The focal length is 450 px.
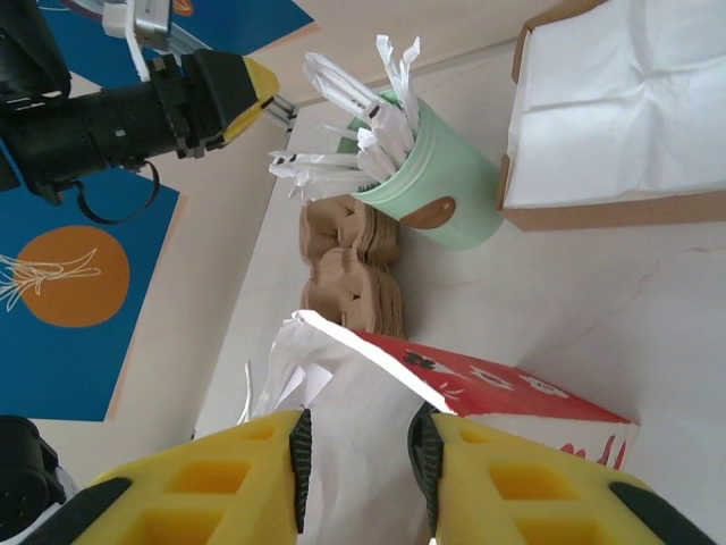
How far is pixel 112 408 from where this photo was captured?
0.750 metres

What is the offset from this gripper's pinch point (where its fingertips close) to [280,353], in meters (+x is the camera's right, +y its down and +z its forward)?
(-0.045, 0.010, 0.149)

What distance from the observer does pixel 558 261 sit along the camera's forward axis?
16.25 inches

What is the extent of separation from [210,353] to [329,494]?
603 millimetres

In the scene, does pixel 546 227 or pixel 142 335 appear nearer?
pixel 546 227

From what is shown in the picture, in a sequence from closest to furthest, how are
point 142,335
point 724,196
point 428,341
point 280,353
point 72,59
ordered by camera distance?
point 280,353
point 724,196
point 428,341
point 72,59
point 142,335

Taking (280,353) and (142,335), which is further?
(142,335)

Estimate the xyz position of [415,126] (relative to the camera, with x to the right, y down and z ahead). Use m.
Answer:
(0.045, -0.118, 0.361)

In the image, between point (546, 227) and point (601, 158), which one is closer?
point (601, 158)

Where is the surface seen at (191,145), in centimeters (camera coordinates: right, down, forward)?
(-13.9, -10.4, 36.4)

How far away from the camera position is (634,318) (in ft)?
1.166

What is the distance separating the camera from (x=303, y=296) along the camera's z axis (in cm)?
50.9

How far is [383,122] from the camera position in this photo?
314 mm

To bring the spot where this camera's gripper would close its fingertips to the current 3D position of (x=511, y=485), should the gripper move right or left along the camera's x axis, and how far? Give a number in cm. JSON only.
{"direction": "right", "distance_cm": 2.3}

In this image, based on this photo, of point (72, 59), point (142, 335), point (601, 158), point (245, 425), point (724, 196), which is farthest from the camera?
point (142, 335)

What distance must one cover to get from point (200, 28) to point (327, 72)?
0.451 metres

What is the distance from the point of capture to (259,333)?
0.723m

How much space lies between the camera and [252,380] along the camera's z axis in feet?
2.282

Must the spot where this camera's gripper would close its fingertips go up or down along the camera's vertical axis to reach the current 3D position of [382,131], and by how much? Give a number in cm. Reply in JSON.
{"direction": "up", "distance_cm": 13.5}

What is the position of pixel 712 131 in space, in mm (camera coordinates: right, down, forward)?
(252, -101, 316)

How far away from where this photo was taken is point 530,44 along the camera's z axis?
1.457 feet

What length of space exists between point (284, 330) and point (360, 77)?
60.3 centimetres

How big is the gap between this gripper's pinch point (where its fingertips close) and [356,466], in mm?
258

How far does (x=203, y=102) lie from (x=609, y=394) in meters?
0.398

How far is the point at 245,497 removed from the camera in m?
0.060

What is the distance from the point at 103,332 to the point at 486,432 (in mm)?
791

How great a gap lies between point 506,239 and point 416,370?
11.96 inches
